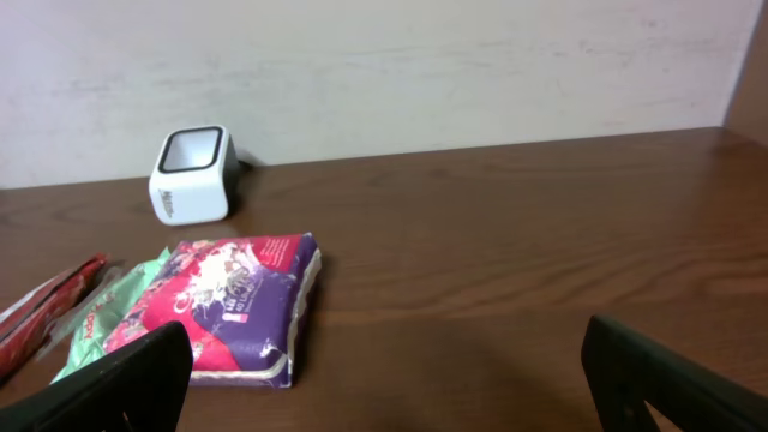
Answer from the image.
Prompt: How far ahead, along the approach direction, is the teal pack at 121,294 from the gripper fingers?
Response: About 6.8 in.

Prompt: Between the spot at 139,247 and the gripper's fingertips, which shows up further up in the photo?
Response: The spot at 139,247.

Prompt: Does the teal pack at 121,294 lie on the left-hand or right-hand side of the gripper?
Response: Left.

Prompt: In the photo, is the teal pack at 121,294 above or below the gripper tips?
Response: Above.

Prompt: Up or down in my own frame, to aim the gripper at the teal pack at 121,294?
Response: Down.

